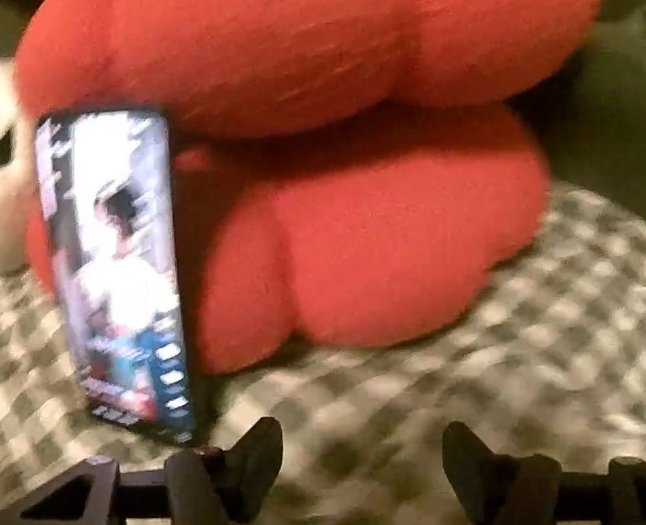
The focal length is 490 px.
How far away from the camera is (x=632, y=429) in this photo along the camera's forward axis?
8.17 inches

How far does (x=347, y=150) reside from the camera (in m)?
0.232

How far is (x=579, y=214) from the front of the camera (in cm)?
34.0

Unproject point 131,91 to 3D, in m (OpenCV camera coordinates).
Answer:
(-0.073, -0.066, 0.169)

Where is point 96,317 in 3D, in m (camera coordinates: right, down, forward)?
(-0.103, 0.023, 0.204)

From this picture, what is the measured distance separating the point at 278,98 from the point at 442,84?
73 millimetres

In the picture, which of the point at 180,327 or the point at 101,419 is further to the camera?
the point at 101,419

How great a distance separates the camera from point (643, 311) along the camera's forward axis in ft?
0.932

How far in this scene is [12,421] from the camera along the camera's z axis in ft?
0.760

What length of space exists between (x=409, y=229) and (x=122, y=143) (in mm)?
130

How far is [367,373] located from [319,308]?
0.148ft

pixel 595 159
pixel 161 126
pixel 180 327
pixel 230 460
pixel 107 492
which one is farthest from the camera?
pixel 595 159

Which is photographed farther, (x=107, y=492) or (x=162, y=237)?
(x=162, y=237)

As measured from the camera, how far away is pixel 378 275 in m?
0.221

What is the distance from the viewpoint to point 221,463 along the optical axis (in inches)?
3.82

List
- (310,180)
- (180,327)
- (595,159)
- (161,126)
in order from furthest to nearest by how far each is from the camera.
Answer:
(595,159), (310,180), (180,327), (161,126)

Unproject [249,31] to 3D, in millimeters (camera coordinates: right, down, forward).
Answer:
(-26, -79, 154)

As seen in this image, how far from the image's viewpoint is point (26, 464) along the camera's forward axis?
0.700 feet

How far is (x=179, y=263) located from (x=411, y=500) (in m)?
0.139

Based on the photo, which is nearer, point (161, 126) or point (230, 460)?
point (230, 460)

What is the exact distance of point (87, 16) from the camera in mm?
172

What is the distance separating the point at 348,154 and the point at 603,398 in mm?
187

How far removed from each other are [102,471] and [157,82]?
0.135 meters
